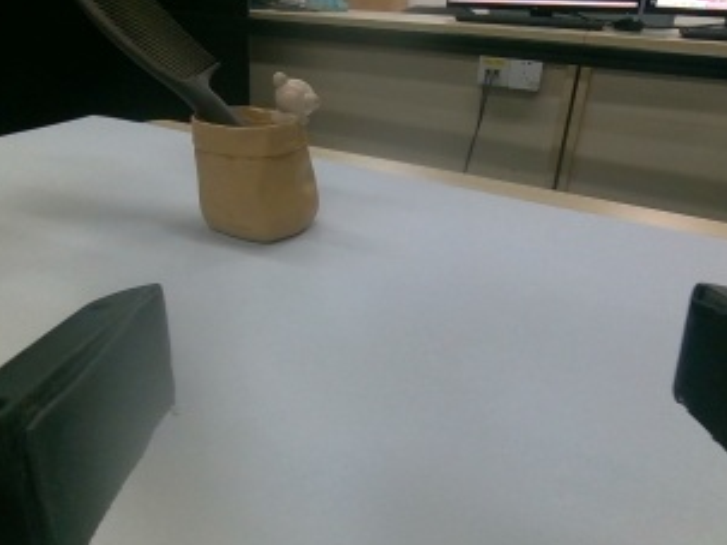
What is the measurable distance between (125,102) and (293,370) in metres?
1.204

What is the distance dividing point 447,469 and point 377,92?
1.520m

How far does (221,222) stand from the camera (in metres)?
0.360

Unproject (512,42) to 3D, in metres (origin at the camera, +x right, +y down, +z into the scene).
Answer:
(0.375, -0.579, 1.290)

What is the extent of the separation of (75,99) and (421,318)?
1.135 m

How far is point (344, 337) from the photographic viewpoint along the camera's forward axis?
267mm

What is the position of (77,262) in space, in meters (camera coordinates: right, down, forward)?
(-0.179, -0.006, 0.331)

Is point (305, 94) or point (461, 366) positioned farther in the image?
point (305, 94)

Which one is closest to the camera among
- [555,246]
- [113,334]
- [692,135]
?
[113,334]

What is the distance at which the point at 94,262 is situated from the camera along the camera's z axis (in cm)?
33.1

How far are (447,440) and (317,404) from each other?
0.186ft

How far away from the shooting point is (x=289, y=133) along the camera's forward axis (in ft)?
1.110

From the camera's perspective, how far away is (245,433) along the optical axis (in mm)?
210

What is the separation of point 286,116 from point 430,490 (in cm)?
25.2

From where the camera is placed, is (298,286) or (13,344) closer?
(13,344)

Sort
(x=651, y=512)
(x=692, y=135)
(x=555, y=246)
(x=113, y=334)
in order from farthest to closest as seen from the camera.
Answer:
(x=692, y=135) → (x=555, y=246) → (x=651, y=512) → (x=113, y=334)

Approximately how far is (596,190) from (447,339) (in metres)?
1.378

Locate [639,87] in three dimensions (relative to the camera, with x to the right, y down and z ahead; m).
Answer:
(0.709, -0.474, 1.308)

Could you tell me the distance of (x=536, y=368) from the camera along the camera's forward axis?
0.247m

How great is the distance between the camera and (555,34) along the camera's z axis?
120.8 cm

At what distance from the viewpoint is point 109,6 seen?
0.305m

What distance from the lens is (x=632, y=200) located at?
143.4 cm

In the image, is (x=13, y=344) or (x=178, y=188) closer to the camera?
(x=13, y=344)
